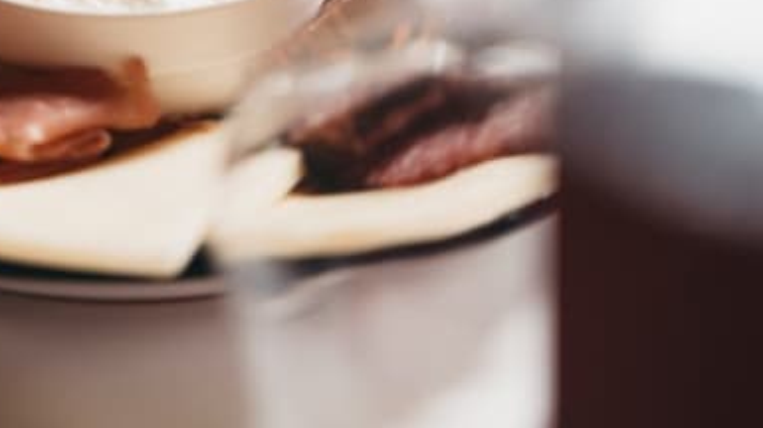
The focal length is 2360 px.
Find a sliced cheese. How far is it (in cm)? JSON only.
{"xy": [383, 211], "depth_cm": 48.9}
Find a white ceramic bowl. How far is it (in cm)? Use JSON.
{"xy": [113, 38], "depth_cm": 59.2}
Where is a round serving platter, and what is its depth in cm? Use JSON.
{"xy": [90, 286], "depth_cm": 50.8}
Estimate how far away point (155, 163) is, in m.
0.552
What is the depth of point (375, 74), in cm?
40.5
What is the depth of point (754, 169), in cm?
31.6
